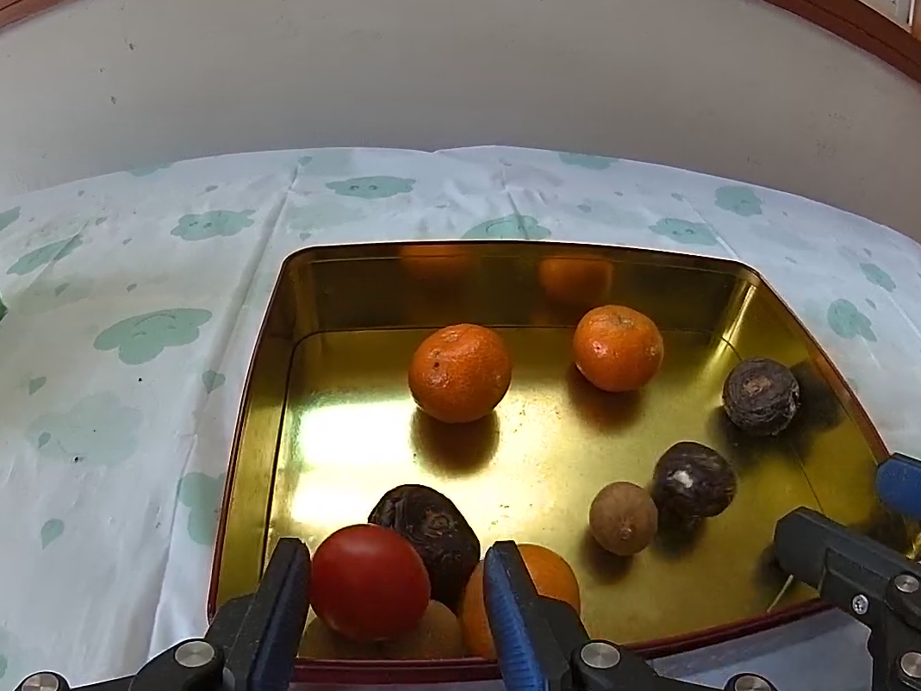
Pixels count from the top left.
To get to the red tomato at (370, 584), must the dark wrinkled fruit at (762, 389) move right or left in the picture?
[A] right
[B] left
B
If the orange at (460, 366) stays put, which way does the dark wrinkled fruit at (762, 389) go to reach it, right or left?
[A] left
[B] right
A
Compared with the red tomato at (370, 584), is the orange at (460, 366) down or up in the picture?
[A] up
[B] down
A
Seen from the wrist camera, is moving the dark wrinkled fruit at (762, 389) toward the gold tray at (331, 428) a move to the right or to the left?
[A] right
[B] left
B
